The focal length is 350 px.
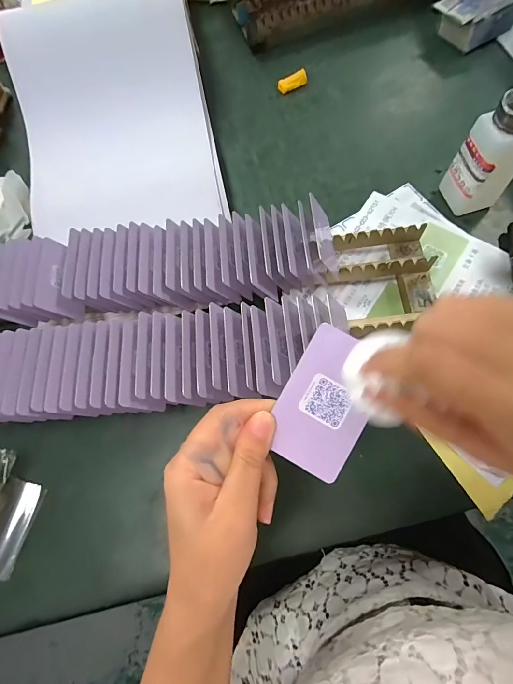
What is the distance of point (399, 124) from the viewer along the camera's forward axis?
1.603 feet

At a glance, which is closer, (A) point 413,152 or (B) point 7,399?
(B) point 7,399

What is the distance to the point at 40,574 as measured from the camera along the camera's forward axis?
0.341 meters

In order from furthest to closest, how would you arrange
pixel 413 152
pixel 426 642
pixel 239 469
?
pixel 413 152 > pixel 426 642 > pixel 239 469

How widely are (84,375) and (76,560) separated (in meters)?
0.193

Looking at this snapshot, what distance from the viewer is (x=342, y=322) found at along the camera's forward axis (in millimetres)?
357

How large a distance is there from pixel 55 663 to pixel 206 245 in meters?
1.222

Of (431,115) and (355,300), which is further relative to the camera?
(431,115)

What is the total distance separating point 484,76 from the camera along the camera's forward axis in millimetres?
506

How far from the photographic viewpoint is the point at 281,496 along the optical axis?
0.340 m

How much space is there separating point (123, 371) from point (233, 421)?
6.25 inches

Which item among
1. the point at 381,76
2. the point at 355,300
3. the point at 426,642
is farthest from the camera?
the point at 381,76

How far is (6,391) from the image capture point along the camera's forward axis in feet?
1.042

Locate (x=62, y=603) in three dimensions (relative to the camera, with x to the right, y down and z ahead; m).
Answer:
(-0.187, 0.252, 0.334)

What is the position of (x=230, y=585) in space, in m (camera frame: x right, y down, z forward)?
(-0.014, 0.135, 0.192)

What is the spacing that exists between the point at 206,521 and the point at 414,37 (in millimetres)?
732

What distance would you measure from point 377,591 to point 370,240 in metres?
0.371

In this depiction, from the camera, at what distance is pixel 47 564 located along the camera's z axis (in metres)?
0.345

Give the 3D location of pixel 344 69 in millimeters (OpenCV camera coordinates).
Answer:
(135, -418, 533)

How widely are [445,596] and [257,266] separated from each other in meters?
0.378

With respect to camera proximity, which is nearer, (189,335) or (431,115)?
(189,335)

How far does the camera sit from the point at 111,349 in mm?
327

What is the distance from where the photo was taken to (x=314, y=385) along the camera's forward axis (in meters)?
0.217
